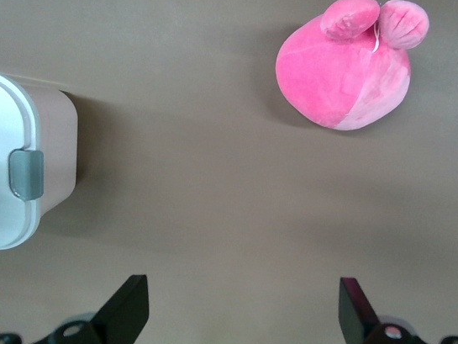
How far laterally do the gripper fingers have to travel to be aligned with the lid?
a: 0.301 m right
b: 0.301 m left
b: 0.301 m left
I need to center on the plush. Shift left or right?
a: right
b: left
a: right
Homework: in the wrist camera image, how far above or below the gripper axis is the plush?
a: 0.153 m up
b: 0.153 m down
a: 0.153 m up
